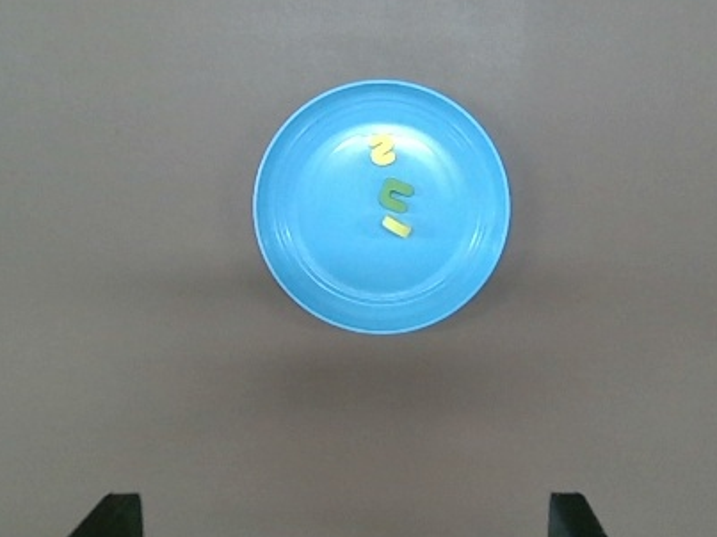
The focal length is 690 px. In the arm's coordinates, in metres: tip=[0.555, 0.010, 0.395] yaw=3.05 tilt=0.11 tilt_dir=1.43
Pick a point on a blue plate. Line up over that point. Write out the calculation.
Blue plate: at (379, 205)
Where the gripper would land: (381, 230)
Offset right in the picture ≈ -0.001 m
Offset up in the picture ≈ 0.020 m
Picture right, in the arm's axes = (cos(yaw), sin(yaw)) = (cos(3.05), sin(3.05)) = (-0.996, 0.091)
Picture up, in the arm's axes = (-sin(yaw), cos(yaw)) = (-0.091, -0.996)
Move = offset right × picture right + offset up × picture up = -0.001 × (-0.996, 0.091) + 0.020 × (-0.091, -0.996) = (-0.001, -0.020) m
New position = tip + move = (0.555, 0.010) + (-0.001, -0.020) = (0.554, -0.010) m
Distance to move = √((-0.001)² + (-0.020)²) = 0.02002 m
Lined up before moving (within 0.02 m)? 0.02002 ≥ 0.02, so no
